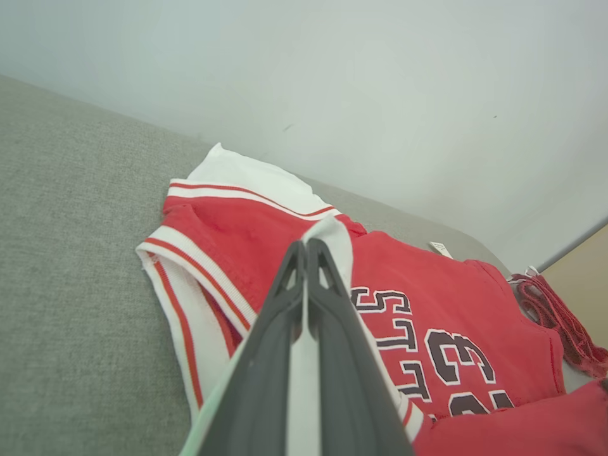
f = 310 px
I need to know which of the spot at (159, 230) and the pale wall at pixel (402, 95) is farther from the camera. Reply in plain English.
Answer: Seen from the camera, of the spot at (159, 230) and the pale wall at pixel (402, 95) the further one is the pale wall at pixel (402, 95).
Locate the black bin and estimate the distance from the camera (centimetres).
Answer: I can't answer that: there isn't a black bin in the photo.
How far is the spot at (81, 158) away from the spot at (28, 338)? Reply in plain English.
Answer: Between the spot at (81, 158) and the spot at (28, 338), the distance is 13.8 cm.
